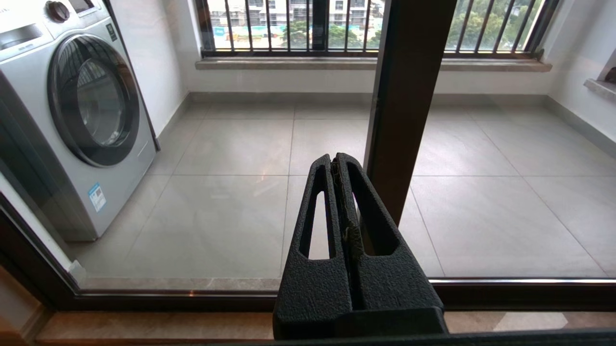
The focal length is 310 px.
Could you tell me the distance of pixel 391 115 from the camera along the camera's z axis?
0.496 metres

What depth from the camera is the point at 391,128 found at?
51.2cm

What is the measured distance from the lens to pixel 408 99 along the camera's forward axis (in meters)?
0.470

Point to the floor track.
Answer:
(192,300)

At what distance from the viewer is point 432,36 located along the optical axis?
0.409m

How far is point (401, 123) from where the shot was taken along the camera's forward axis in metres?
0.502

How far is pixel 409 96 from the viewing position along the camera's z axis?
0.467 m

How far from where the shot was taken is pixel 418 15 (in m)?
0.393

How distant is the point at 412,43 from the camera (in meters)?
0.418
